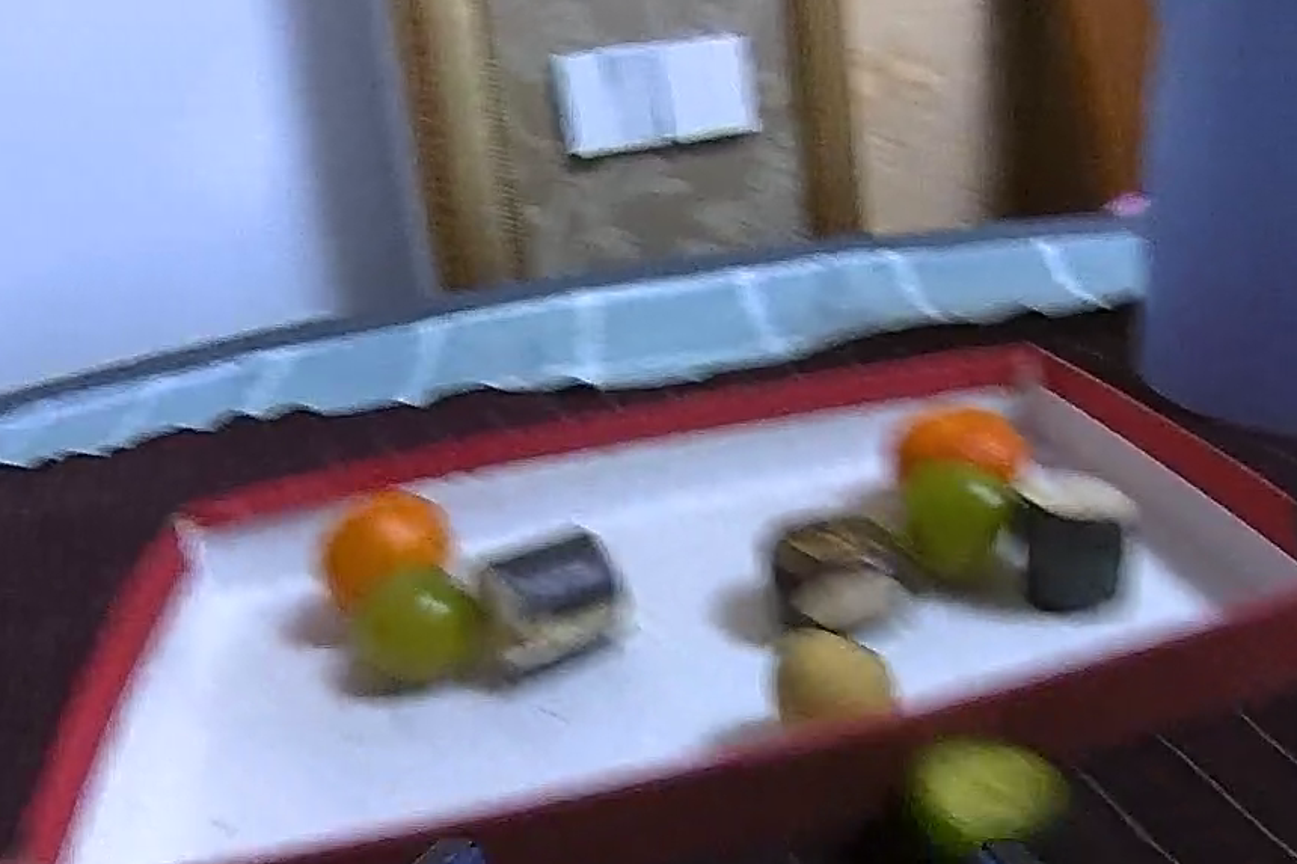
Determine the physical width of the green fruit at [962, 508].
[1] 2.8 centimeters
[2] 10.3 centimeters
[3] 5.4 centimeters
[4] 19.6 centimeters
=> 1
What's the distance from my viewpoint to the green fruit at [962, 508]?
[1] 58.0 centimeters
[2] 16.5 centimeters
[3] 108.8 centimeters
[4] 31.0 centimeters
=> 4
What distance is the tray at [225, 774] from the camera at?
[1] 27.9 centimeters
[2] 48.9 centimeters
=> 1
